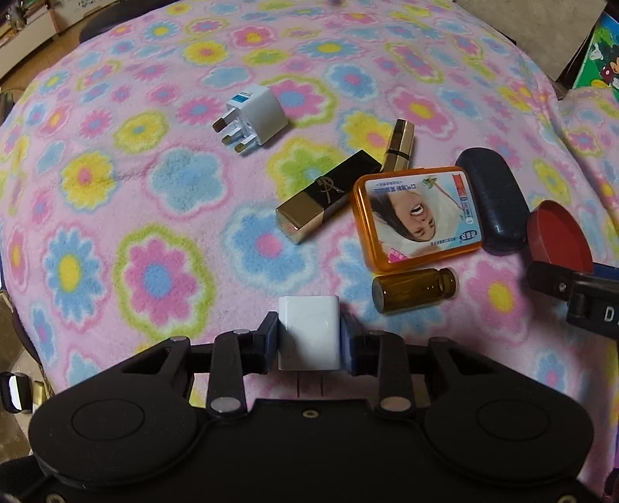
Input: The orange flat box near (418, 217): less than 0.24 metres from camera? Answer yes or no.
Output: Yes.
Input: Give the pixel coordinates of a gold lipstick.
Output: (400, 145)
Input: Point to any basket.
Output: I'd need a view that shows the basket, and this one doesn't.
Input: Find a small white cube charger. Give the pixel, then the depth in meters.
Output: (309, 329), 0.135 metres
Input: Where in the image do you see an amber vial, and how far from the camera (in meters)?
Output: (414, 290), 0.156 metres
